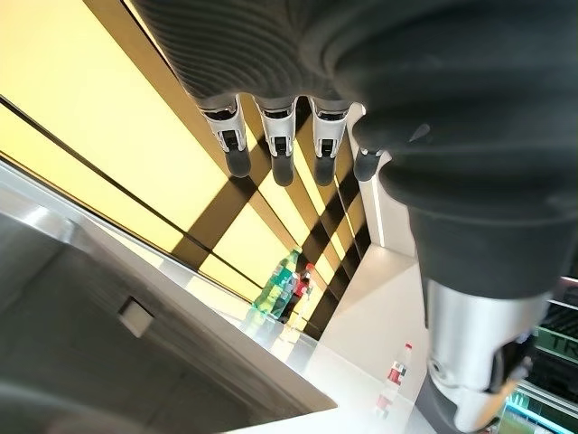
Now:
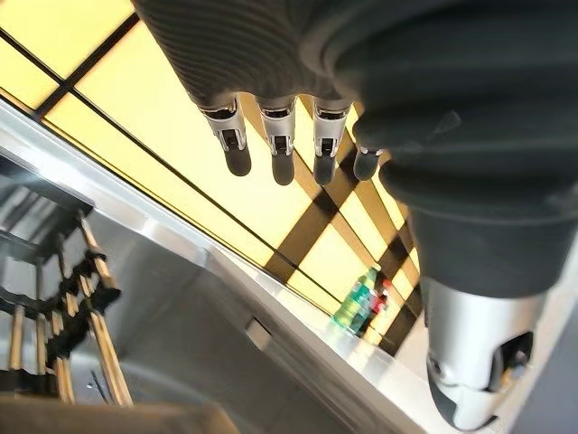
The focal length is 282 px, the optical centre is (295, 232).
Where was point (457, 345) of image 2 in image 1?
on the gripper
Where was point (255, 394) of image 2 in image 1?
[127, 395]
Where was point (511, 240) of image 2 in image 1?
on the gripper
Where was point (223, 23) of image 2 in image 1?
on the gripper
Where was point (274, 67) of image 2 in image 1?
on the gripper
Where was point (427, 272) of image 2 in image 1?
on the gripper
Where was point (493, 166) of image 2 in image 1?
on the gripper
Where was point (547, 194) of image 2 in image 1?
on the gripper
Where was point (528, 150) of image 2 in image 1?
on the gripper
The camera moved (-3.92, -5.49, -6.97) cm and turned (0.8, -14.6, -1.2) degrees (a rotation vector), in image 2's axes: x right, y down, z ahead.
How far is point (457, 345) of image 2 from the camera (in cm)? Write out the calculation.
Same point in image 1: it moves with the camera, so can't triangulate
Depth by eye ≈ 8.7 cm
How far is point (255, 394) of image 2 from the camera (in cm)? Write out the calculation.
Same point in image 1: (127, 395)
Lens distortion: small
Corrected for the turn = (127, 395) rotated by (-0.8, 14.6, 1.2) degrees = (209, 380)
Disparity in x = 209 - 255 = -46 px
Pixels from centre = 209 - 295 = -86 px
Depth = (focal length · move right - pixels from centre · move ahead) / disparity = (282 · (-3.92) - (-86) · (-6.97)) / (-46) = (-1105.44 - 599.42) / (-46) = -1704.86 / (-46) = 37.1 cm
